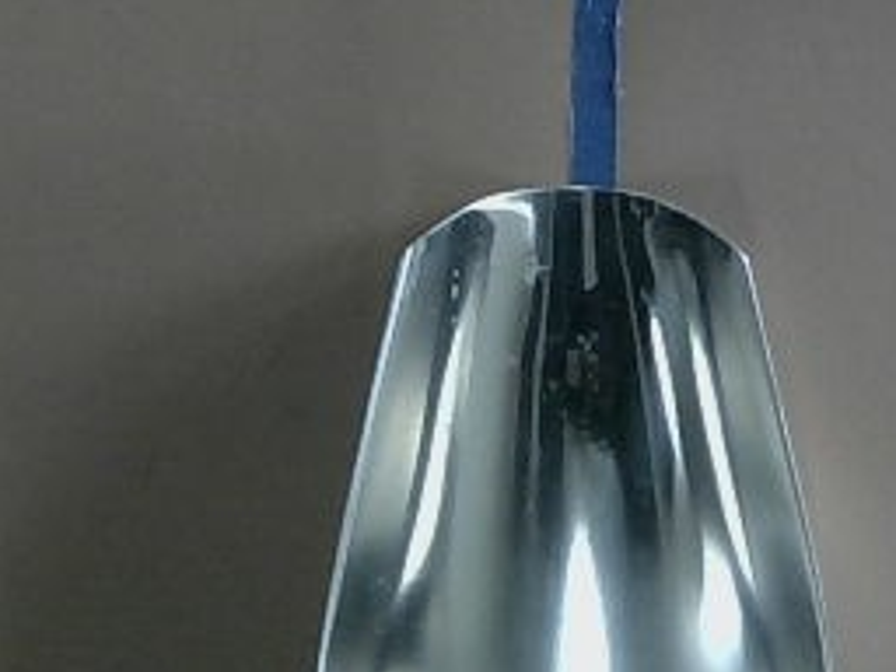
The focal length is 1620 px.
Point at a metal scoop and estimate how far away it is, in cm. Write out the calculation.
Position in the image: (572, 649)
Edges: (334, 577), (813, 577)
Size in pixels = 813 − 334 = 479 px
True size ≈ 9.3 cm
Depth = focal length × true size ÷ size in pixels = 1620 × 9.3 ÷ 479 = 31.5 cm
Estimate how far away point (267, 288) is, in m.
0.343
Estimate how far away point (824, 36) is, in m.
0.346
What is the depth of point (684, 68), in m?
0.345
